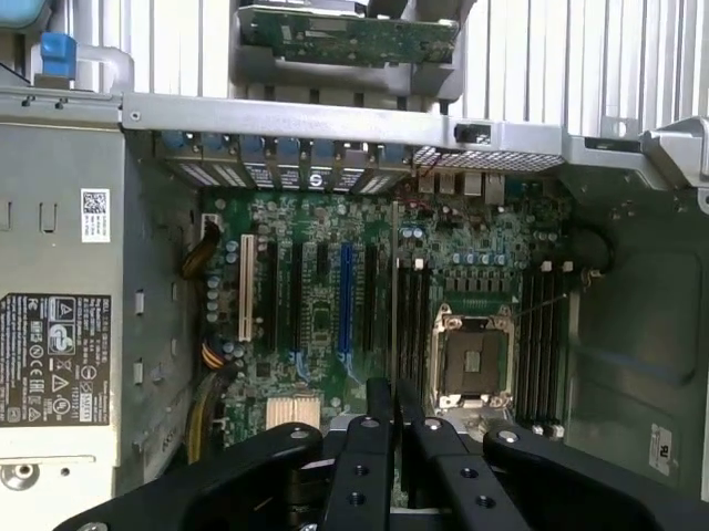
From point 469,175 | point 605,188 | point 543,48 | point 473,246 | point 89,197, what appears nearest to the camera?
point 89,197

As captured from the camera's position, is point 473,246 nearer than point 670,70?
Yes

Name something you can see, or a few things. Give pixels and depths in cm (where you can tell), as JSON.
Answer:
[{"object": "CPU socket", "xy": [472, 361], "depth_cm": 38.4}, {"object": "ram", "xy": [393, 288]}]

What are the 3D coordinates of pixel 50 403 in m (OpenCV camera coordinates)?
(-0.146, 0.064, 0.207)

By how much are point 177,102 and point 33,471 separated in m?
0.192

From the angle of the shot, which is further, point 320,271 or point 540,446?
point 320,271

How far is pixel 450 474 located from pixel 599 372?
13.24 inches

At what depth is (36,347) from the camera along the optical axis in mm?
205

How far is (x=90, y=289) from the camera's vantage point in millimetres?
208

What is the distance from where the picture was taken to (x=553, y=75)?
1.362 ft

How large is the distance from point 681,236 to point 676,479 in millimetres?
161

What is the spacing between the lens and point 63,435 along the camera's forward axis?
0.209 m

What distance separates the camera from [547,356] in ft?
1.291

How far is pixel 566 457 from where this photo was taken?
93mm

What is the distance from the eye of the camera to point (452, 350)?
1.251 feet

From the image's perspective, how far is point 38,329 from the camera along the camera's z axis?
0.205 metres

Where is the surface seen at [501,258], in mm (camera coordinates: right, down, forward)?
(128, -11, 377)

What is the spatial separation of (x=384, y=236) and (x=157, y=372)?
0.666 ft
